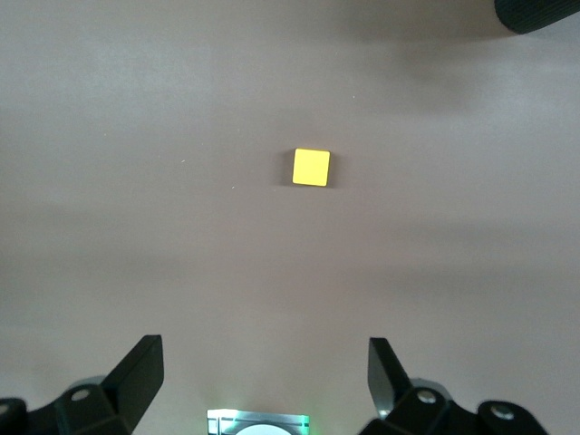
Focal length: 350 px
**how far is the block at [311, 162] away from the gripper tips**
378 millimeters.

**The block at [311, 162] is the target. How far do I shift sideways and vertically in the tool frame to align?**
Right: 42 millimeters and up: 101 millimeters.

